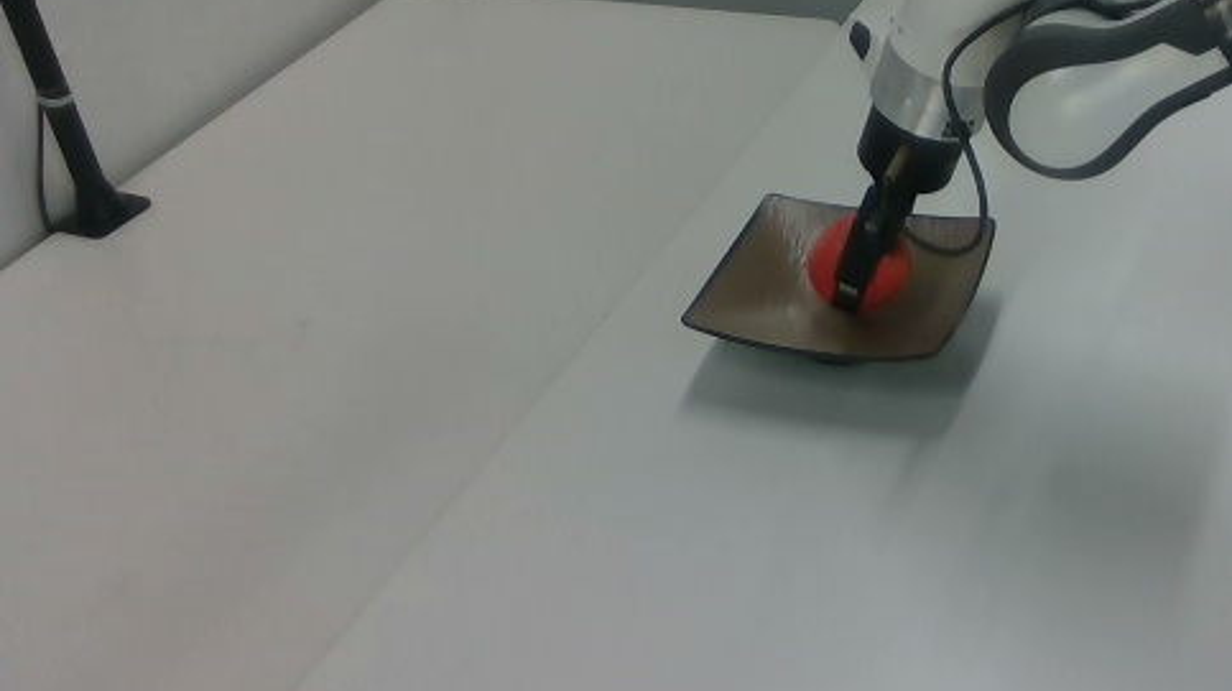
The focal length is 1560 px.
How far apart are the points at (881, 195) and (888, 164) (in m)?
0.03
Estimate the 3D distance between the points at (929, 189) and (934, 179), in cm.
0.9
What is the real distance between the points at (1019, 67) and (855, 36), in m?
0.21
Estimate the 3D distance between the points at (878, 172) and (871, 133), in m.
0.03
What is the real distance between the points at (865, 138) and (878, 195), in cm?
4.2
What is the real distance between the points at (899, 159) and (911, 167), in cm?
1.1
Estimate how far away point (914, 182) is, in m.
1.13
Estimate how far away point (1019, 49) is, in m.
0.96
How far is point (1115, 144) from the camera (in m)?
0.96
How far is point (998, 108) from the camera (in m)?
0.98
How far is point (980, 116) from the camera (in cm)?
109.5
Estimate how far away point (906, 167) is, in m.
1.12
